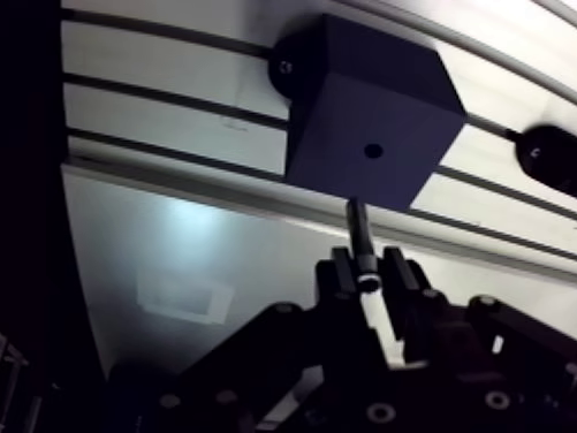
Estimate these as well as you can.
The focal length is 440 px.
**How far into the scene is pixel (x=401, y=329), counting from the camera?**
roughly 146 mm

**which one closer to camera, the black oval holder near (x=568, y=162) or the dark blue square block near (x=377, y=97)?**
the dark blue square block

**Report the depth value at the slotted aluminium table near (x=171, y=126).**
roughly 302 mm

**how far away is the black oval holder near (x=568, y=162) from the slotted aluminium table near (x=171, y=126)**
roughly 291 mm

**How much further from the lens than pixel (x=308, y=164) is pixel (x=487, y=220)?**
roughly 127 mm

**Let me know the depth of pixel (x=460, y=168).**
roughly 316 mm

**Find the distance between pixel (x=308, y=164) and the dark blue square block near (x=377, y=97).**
roughly 52 mm

